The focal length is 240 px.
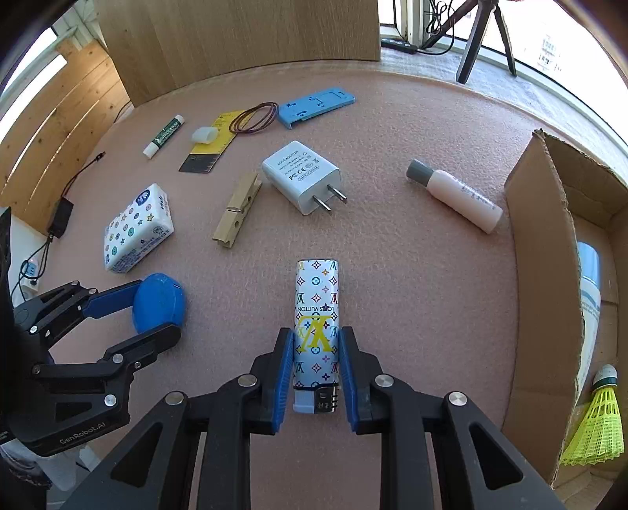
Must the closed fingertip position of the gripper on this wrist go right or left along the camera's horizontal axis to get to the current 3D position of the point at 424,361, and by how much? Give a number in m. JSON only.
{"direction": "right", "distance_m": 0.060}

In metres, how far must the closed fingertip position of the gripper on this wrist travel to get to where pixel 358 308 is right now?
0.029

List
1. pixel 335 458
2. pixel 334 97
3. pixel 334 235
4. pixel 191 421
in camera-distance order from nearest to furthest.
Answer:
pixel 191 421, pixel 335 458, pixel 334 235, pixel 334 97

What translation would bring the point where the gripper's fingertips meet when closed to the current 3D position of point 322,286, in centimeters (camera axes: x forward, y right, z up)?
(-0.6, 0.3, 2.9)

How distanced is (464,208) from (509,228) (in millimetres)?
45

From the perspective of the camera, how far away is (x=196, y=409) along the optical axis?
0.066 metres

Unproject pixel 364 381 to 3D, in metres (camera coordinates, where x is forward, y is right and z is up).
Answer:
(0.080, 0.017, -0.039)

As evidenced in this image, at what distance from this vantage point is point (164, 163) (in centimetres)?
22.1

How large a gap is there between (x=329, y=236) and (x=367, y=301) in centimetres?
4.8

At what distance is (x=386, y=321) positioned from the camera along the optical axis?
0.430 feet

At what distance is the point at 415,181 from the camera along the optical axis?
6.15 inches

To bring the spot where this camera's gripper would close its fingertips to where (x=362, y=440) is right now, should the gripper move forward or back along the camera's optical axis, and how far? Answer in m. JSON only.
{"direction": "back", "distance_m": 0.018}

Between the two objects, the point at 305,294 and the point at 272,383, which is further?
the point at 305,294

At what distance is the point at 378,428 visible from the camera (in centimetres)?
6.5

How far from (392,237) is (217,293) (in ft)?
0.398

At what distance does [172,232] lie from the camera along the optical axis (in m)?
0.181

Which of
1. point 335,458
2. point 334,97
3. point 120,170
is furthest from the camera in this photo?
point 120,170

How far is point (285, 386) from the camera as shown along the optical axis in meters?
0.085

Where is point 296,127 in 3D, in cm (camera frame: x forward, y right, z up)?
(19.5, -1.8, 13.3)

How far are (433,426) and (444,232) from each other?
0.119m

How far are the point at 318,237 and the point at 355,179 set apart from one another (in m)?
0.053

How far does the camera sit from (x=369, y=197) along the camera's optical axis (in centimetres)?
15.8

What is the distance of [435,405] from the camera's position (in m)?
0.068

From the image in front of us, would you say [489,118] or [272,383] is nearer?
[272,383]

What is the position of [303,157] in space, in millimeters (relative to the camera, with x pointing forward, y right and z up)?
(151, -8, 78)

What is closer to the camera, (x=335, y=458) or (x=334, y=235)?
(x=335, y=458)

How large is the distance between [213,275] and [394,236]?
125 millimetres
